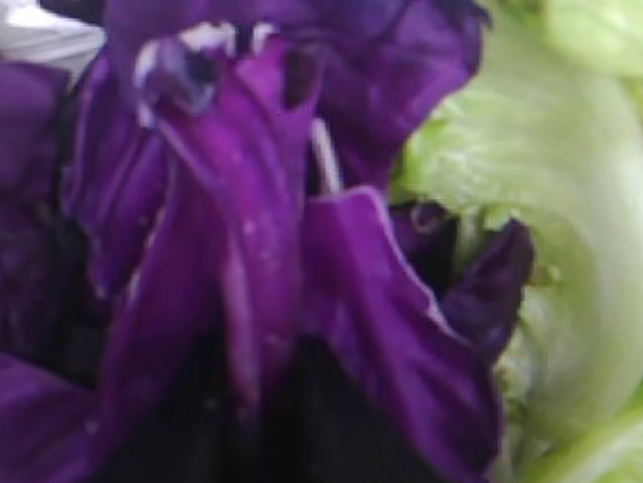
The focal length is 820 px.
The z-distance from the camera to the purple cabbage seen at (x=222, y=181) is 10.1cm.
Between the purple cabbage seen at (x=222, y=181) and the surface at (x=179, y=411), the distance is 2.8cm.
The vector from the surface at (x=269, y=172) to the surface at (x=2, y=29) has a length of 5.2cm.
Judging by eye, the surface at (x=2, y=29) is 12.1cm from the camera.
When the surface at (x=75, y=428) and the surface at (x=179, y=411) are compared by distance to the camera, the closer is the surface at (x=179, y=411).
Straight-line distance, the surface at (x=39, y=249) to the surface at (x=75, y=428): 2.9cm.
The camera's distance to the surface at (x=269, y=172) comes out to 10.3cm.
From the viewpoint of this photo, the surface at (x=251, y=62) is 10.1cm away.
